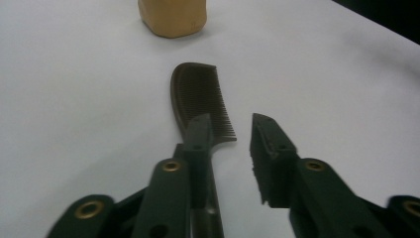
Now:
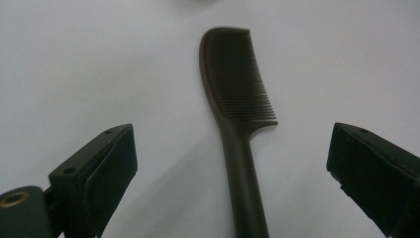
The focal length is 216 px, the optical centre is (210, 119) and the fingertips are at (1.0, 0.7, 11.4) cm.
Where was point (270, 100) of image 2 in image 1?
[231, 121]
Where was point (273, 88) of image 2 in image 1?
[235, 113]
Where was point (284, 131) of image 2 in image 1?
[243, 147]
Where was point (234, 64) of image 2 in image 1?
[201, 92]
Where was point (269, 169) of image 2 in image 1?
[229, 179]
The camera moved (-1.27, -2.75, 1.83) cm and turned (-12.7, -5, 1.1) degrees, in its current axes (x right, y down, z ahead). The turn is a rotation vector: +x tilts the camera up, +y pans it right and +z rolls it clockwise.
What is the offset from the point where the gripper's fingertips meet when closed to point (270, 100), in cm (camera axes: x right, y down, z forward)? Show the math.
In image 1: (231, 121)
Lens distortion: small
Corrected for the turn = (231, 121) rotated by (12.7, 5, -1.1) degrees = (251, 71)
Disparity in y = 71 - 100 = -29 px
Pixels from centre = 71 - 119 = -48 px
Depth = (focal length · move down - pixels from centre · move ahead) / disparity = (216 · (-2.75) - (-48) · 1.83) / (-29) = (-594 - (-87.84)) / (-29) = -506.16 / (-29) = 17.5 cm
Right of the camera = (x - centre x) · depth / focal length = (270 - 210) · 17.5 / 216 = 4.9 cm
Down from the camera = (y - centre y) · depth / focal length = (100 - 119) · 17.5 / 216 = -1.5 cm
From the fingertips = (right, down, depth) - fingertips = (4.9, -1.5, 17.5) - (1.0, 0.7, 11.4) = (3.9, -2.2, 6.1) cm
Would closing now pinch that exact spot? no
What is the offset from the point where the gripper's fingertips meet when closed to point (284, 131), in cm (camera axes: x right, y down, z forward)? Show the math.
In image 1: (243, 147)
Lens distortion: small
Corrected for the turn = (243, 147) rotated by (12.7, 5, -1.1) degrees = (263, 98)
Disparity in y = 98 - 131 = -33 px
Pixels from centre = 98 - 119 = -21 px
Depth = (focal length · move down - pixels from centre · move ahead) / disparity = (216 · (-2.75) - (-21) · 1.83) / (-33) = (-594 - (-38.43)) / (-33) = -555.57 / (-33) = 16.8 cm
Right of the camera = (x - centre x) · depth / focal length = (284 - 210) · 16.8 / 216 = 5.8 cm
Down from the camera = (y - centre y) · depth / focal length = (131 - 119) · 16.8 / 216 = 0.9 cm
From the fingertips = (right, down, depth) - fingertips = (5.8, 0.9, 16.8) - (1.0, 0.7, 11.4) = (4.8, 0.2, 5.4) cm
Would closing now pinch that exact spot? no
